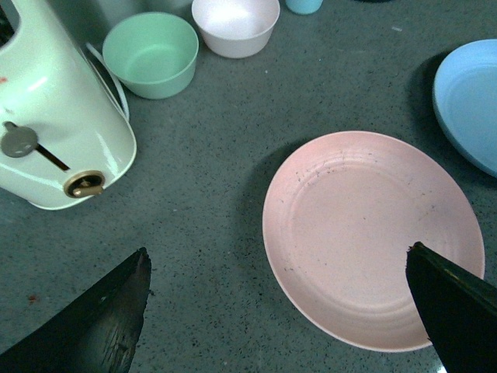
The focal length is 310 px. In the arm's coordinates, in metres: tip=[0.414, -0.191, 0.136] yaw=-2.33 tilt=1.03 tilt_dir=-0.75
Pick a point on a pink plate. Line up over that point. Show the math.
Pink plate: pixel (356, 196)
Spot straight below the gripper: (256, 325)
Gap right in the image ≈ 0.110 m
Gap up in the image ≈ 0.131 m
Image right, in the arm's axes = (cos(yaw), sin(yaw)) = (cos(-2.33), sin(-2.33)) = (-0.688, -0.725)
Image up, in the arm's axes = (-sin(yaw), cos(yaw)) = (0.725, -0.688)
Move = gap right × image right + gap up × image up = 0.110 × (-0.688, -0.725) + 0.131 × (0.725, -0.688) = (0.019, -0.170) m
New position = tip + move = (0.414, -0.191) + (0.019, -0.170) = (0.433, -0.361) m
Length of the move = √(0.019² + (-0.170)²) = 0.171 m
Lined up already (within 0.02 m)? 0.171 ≥ 0.02, so no
